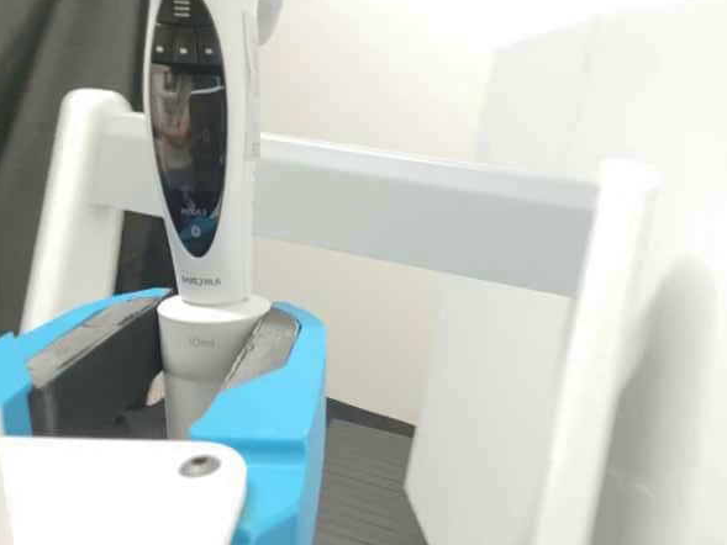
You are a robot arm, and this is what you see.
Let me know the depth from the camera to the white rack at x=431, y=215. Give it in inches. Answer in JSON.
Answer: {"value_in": 9.6}
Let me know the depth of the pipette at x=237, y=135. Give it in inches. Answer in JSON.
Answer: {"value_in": 4.5}
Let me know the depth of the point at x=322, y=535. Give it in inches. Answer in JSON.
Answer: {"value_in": 21.1}
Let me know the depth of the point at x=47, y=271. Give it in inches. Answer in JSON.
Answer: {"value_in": 11.1}
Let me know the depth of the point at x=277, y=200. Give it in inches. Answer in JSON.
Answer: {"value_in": 10.4}
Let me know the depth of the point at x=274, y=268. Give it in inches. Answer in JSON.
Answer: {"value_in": 45.0}
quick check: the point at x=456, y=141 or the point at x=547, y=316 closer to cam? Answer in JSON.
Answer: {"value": "point at x=547, y=316"}
